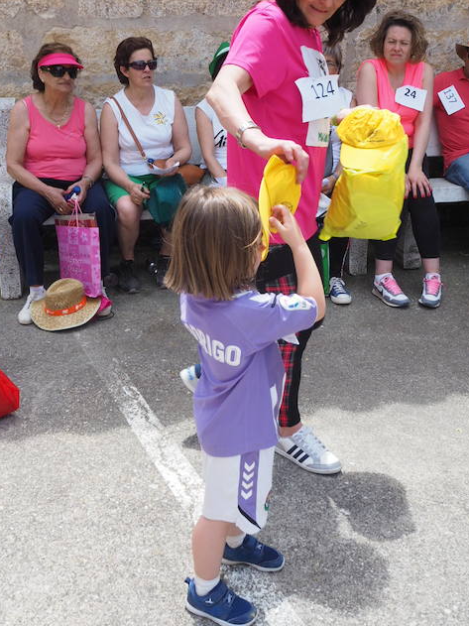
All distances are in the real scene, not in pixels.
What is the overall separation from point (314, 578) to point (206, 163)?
3017 millimetres

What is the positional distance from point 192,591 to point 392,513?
33.3 inches

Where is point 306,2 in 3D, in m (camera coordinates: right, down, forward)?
(0.22, -0.95, 2.15)

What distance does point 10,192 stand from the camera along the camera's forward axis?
437cm

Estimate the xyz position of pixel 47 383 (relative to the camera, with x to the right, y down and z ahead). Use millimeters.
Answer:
(-890, 331, 3437)

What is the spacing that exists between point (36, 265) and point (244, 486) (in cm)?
257

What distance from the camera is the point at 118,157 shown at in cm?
451

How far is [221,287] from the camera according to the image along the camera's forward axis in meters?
1.80

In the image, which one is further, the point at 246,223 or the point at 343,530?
the point at 343,530

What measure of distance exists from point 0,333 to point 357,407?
1950 mm

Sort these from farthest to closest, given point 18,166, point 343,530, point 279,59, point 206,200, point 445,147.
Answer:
point 445,147
point 18,166
point 343,530
point 279,59
point 206,200

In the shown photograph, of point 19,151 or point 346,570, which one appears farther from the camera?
point 19,151

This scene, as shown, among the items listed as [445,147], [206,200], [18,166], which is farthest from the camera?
[445,147]

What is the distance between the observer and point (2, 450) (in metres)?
2.93

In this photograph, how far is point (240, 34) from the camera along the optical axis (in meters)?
2.15

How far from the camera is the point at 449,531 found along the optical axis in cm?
254

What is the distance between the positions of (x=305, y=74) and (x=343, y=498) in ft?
4.97

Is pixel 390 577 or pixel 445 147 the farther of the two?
pixel 445 147

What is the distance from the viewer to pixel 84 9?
4.79 metres

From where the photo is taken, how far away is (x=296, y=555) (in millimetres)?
2418

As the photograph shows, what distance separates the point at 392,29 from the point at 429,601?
3553mm

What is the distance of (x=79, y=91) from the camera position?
4982 mm

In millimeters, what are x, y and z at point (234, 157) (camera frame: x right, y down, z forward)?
(0, -498, 2268)
